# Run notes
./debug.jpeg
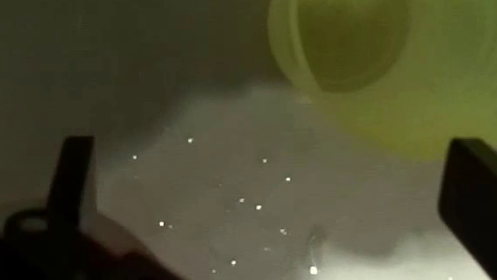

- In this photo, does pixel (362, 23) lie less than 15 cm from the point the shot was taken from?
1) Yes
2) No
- 2)
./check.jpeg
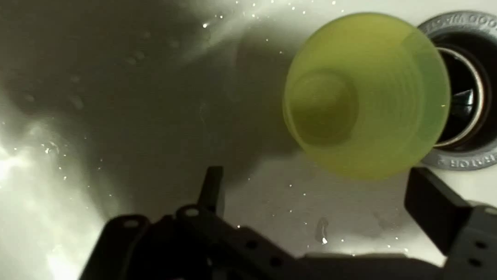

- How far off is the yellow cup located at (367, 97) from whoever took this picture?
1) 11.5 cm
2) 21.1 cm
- 2)
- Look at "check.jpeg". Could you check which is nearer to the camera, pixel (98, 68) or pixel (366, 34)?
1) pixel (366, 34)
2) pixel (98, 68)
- 1)
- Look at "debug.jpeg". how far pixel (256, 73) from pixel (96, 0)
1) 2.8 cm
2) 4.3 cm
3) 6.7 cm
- 3)
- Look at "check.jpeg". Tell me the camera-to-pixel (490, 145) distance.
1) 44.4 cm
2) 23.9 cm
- 2)
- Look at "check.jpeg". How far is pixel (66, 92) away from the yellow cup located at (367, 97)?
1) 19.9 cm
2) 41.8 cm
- 1)
